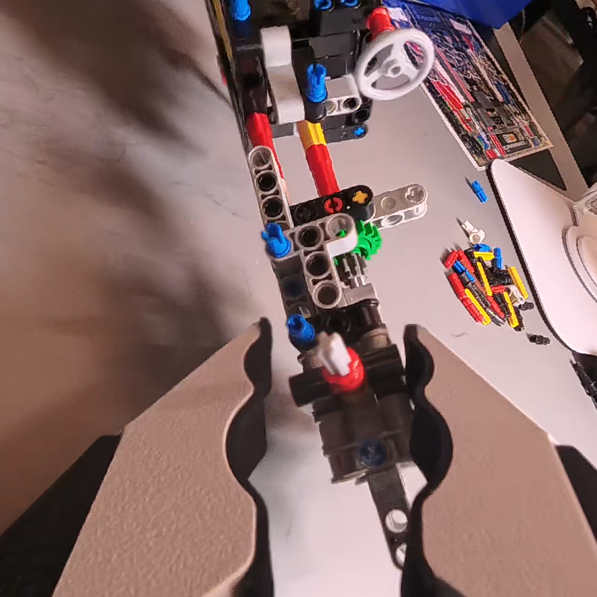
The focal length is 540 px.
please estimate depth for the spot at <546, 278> 37.6 centimetres.
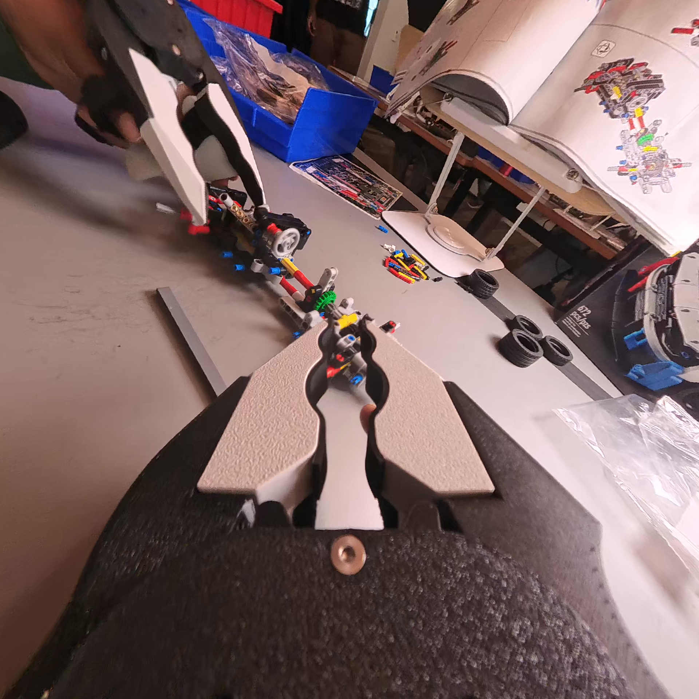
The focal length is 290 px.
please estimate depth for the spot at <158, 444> 15.1 centimetres.
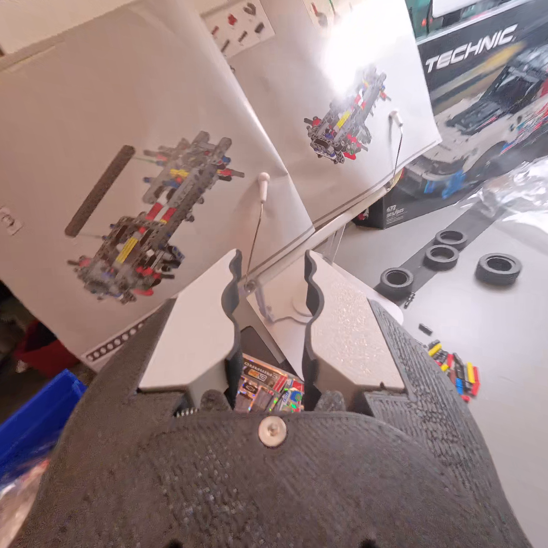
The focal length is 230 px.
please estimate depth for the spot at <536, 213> 34.5 centimetres.
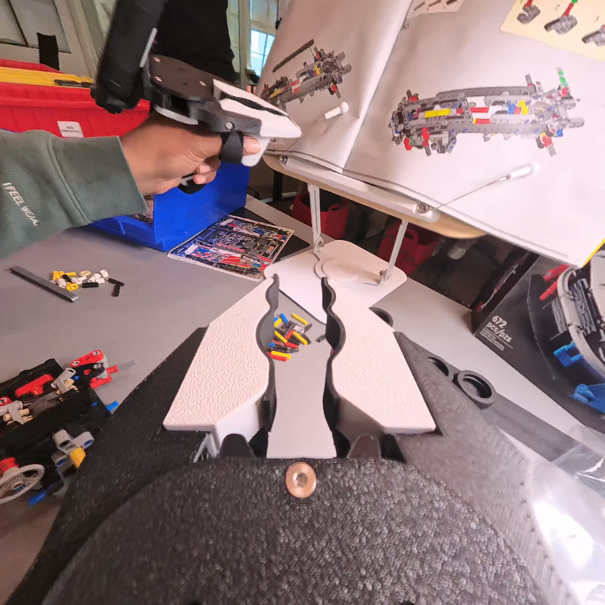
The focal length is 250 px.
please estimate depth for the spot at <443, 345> 34.6 centimetres.
